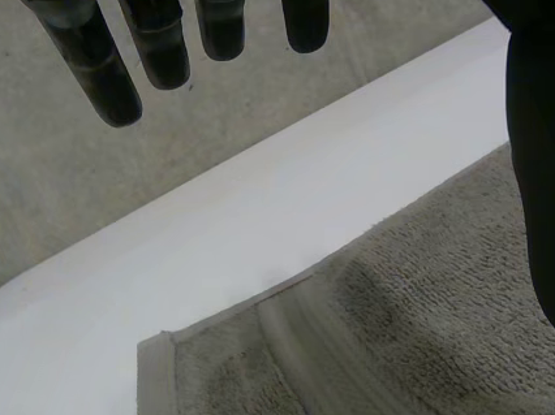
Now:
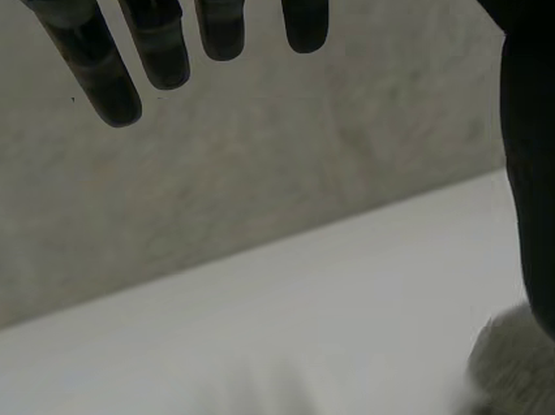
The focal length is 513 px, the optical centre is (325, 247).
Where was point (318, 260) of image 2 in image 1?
[347, 125]
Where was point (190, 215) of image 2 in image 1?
[202, 110]
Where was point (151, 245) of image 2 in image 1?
[169, 149]
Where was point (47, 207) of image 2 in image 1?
[54, 127]
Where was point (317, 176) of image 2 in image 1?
[324, 45]
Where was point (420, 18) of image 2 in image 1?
out of view
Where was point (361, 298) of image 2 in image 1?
[407, 140]
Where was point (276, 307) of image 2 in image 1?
[319, 170]
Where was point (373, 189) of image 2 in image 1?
[384, 50]
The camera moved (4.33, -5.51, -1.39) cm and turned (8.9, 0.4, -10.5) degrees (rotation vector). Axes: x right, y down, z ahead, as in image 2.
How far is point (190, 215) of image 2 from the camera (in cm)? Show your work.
Match in image 1: (202, 110)
Lens distortion: small
With the camera's turn undone = (202, 110) rotated by (-8.9, -0.4, 10.5) degrees = (221, 172)
Shift in y = 172 - 215 = -43 px
Pixels from centre = 172 - 247 = -75 px
Depth = (focal length · move down - pixels from centre · move ahead) / shift = (513 · (-5.51) - (-75) · (-1.39)) / (-43) = (-2826.63 - 104.25) / (-43) = -2930.88 / (-43) = 68.2 cm
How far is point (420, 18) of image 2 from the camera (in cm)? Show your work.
Match in image 1: out of view, so can't triangulate
Estimated depth ≈ 68.9 cm
